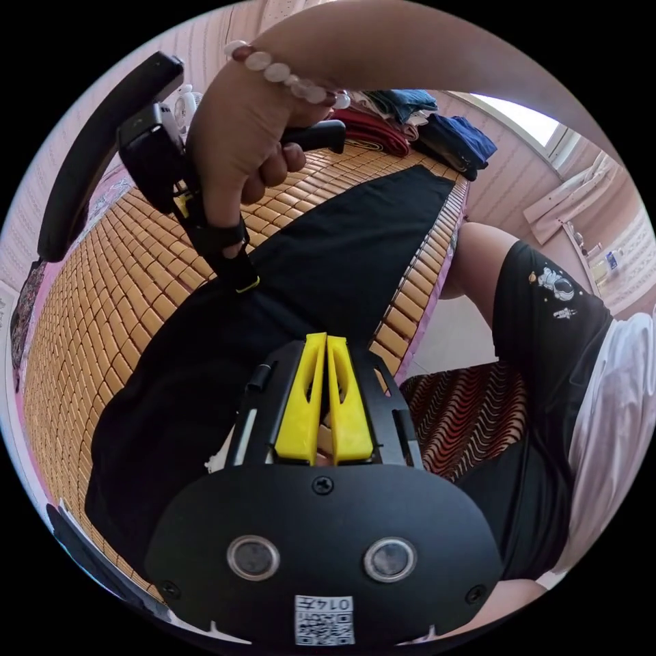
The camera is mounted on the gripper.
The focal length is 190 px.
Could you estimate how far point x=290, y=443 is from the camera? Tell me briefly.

Its depth is about 6 centimetres.

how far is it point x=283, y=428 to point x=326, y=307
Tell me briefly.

Somewhere around 14 centimetres.

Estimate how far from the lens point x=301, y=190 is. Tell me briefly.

About 27 centimetres.

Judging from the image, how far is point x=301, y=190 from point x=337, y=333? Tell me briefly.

roughly 27 centimetres

